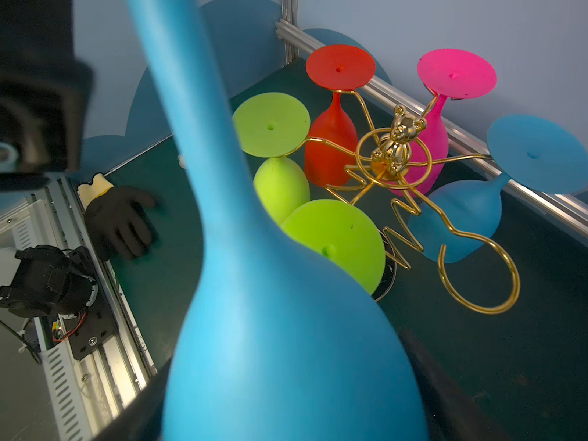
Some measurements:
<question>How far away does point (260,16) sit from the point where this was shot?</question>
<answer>~64.9 centimeters</answer>
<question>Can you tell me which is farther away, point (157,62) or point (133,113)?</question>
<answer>point (133,113)</answer>
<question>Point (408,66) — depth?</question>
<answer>~53.6 centimeters</answer>
